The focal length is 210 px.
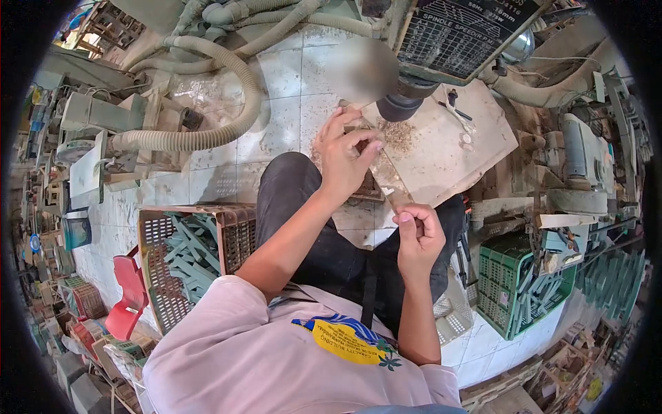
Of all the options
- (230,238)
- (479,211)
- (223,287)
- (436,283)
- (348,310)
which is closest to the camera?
(223,287)

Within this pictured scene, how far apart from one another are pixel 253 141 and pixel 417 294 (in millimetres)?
857

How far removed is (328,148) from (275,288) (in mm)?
267

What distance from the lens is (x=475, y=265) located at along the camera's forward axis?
0.847m

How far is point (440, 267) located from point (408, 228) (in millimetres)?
248

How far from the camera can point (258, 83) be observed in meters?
0.833

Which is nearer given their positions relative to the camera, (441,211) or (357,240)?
(441,211)

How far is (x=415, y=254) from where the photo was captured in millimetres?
294

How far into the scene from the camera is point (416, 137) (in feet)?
1.175

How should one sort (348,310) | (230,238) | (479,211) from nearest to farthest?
1. (348,310)
2. (230,238)
3. (479,211)

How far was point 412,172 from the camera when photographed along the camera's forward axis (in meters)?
0.363

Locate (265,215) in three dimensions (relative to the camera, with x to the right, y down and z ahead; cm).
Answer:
(-16.3, 1.2, 49.2)

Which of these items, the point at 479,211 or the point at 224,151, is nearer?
the point at 479,211

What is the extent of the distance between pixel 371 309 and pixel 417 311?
0.324 ft

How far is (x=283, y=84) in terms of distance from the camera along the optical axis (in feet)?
2.746

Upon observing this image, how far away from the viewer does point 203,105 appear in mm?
855

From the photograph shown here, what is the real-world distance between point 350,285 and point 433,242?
0.209 meters

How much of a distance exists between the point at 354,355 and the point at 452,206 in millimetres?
403

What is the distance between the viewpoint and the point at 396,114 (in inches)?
9.15

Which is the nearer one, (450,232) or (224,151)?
(450,232)

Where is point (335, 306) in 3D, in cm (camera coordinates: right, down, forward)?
(0.3, 18.2, 38.0)

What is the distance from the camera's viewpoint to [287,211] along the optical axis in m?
0.484

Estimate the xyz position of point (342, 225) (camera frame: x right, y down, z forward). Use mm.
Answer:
(32, 62, 870)
